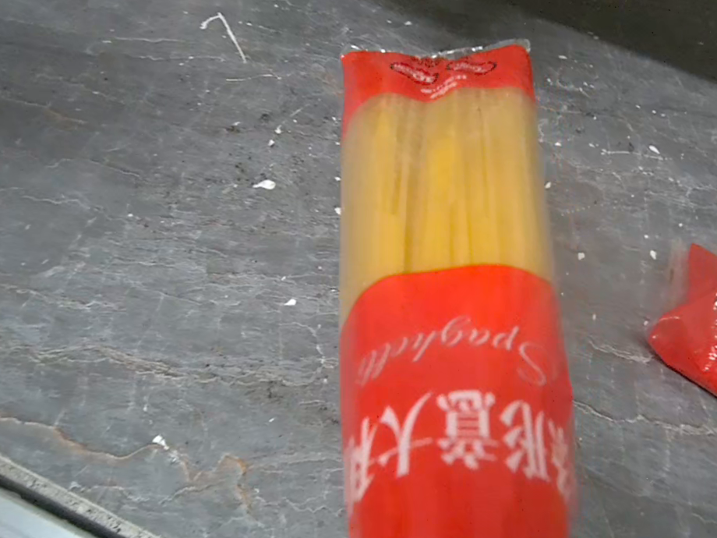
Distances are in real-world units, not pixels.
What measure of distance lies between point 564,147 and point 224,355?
273 mm

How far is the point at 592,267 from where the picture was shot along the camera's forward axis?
0.313 metres

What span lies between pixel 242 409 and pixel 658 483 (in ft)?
0.692

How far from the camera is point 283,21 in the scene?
48.3cm

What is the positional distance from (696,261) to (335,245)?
216 millimetres

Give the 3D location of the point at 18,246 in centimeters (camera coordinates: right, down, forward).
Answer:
(-18.2, -0.8, 34.1)

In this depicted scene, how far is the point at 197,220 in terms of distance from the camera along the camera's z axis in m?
0.349

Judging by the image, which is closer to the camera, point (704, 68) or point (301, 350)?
point (301, 350)

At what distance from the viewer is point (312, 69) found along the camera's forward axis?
443mm

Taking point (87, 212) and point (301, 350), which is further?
point (87, 212)

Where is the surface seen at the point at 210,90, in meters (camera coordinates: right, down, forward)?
(-0.100, -0.117, 0.427)

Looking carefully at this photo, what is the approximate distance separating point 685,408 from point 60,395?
0.319 m

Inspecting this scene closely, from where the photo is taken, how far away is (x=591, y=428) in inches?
9.87

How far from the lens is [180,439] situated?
265 mm

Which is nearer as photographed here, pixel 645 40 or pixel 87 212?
pixel 87 212

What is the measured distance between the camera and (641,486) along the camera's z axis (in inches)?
9.08

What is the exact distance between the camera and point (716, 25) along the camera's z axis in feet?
1.595

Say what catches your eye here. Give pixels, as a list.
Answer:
- spaghetti packet (448, 251)
